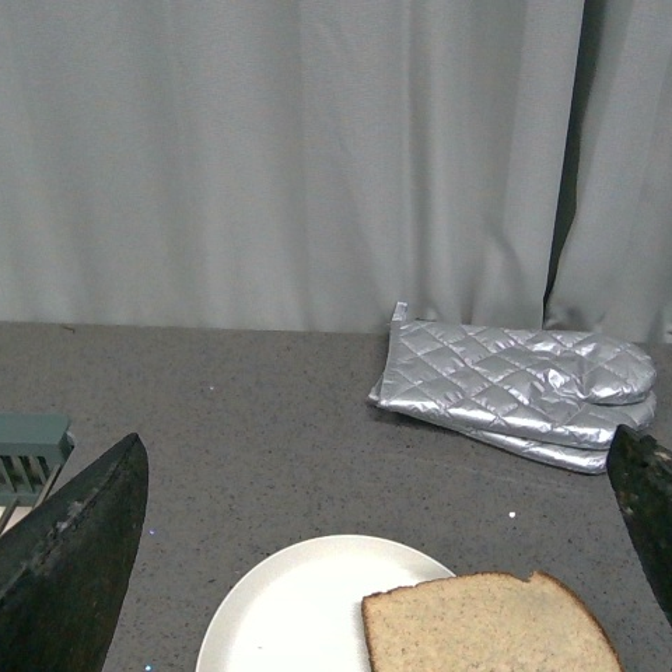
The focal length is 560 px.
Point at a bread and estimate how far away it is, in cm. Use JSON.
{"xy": [479, 622], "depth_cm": 32.8}
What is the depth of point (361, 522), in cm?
42.5
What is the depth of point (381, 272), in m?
0.61
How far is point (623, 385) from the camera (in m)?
0.52
